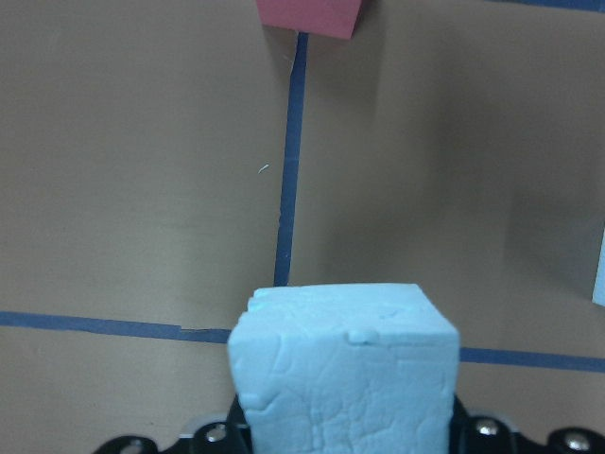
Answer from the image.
Compute the depth of the spot at pixel [108, 79] in camera coordinates. A rough figure will do.
Answer: 11in.
is the spot at pixel [246, 262] more distant from the lens than the spot at pixel [302, 421]
Answer: Yes.
Tell me how far into the scene the spot at pixel [215, 122] sits, measured from the camera. A rough figure will do.
Answer: 11in.
Tell me the distance from the viewpoint to the spot at pixel [345, 172]. A rough figure will do.
Answer: 11in.
